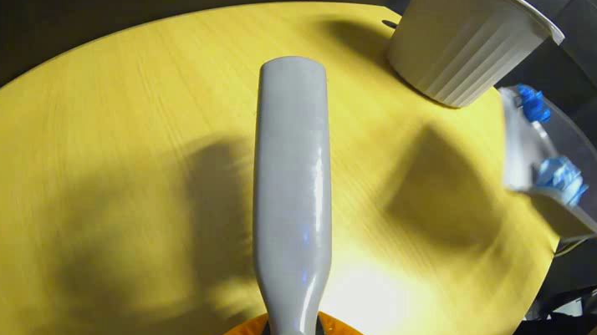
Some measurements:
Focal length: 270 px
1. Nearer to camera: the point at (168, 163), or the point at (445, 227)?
point at (168, 163)
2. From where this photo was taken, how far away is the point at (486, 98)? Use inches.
16.1
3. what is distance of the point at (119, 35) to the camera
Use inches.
10.9
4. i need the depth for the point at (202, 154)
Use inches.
8.4
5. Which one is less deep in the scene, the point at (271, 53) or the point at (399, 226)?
point at (399, 226)
